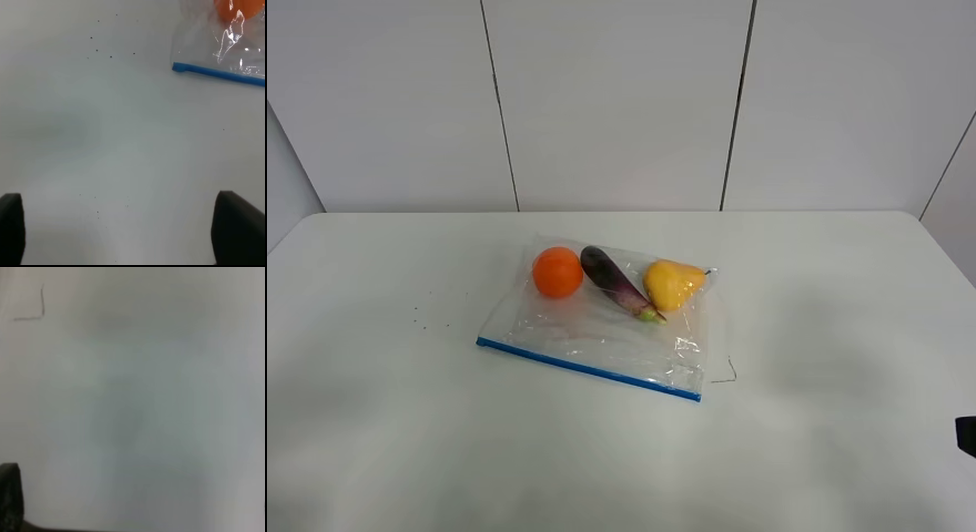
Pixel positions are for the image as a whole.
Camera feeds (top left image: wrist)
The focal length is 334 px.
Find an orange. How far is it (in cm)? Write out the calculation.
Location: (239, 8)
Edges: (217, 11), (260, 11)
Apparent size = 260 - 217 = 43 px
True size ≈ 6.2 cm
Depth = focal length * true size / apparent size = 334 * 6.2 / 43 = 48.2 cm
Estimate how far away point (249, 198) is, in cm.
35.6
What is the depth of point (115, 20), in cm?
50.1
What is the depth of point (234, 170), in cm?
37.6
